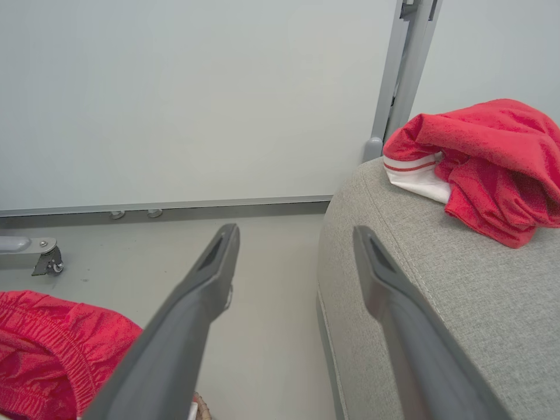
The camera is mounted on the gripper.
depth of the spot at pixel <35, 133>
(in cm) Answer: 58.4 cm
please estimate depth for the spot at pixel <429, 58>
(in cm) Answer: 54.2 cm
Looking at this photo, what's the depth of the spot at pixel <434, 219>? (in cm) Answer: 26.9 cm
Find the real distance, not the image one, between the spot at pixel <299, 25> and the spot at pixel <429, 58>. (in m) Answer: 0.262 m
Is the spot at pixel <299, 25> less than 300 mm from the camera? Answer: No
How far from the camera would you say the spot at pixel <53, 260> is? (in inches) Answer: 24.6 in
